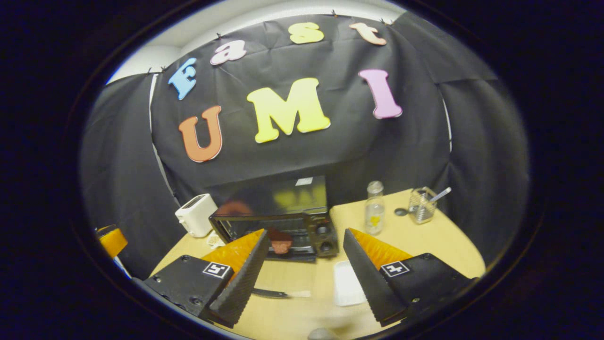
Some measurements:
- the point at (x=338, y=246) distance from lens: 31.7 cm.
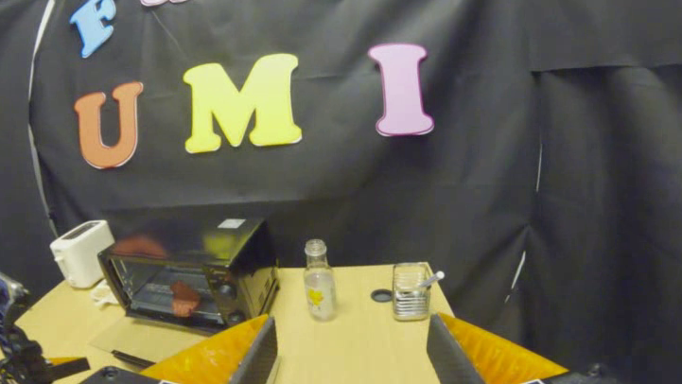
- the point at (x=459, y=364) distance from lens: 9.0 cm.
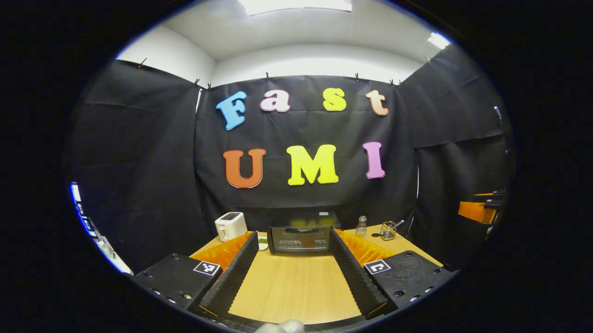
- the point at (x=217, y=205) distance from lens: 94.4 cm.
